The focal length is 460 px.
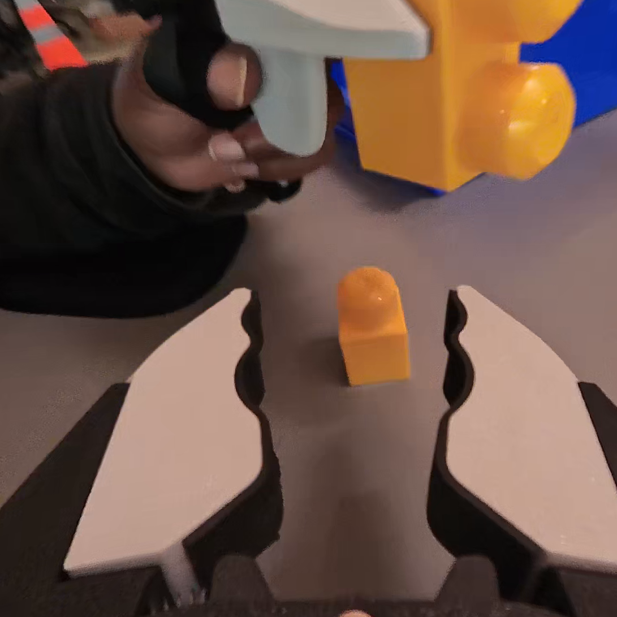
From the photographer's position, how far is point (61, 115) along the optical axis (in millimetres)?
255

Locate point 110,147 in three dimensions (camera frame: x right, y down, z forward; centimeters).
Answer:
(-9.6, -7.9, 24.2)

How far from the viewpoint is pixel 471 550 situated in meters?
0.067

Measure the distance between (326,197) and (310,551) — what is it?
255 mm

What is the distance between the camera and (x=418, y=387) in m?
0.224

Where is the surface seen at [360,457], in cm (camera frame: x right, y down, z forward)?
(2.6, 6.9, 20.5)

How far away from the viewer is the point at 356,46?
0.359ft

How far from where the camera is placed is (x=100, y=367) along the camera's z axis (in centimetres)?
28.0

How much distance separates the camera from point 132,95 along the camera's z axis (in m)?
0.208

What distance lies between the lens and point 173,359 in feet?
0.329

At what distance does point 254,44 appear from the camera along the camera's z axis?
12.8cm

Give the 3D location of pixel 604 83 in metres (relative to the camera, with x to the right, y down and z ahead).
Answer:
(0.227, -0.171, 0.329)

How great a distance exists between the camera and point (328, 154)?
21.2cm
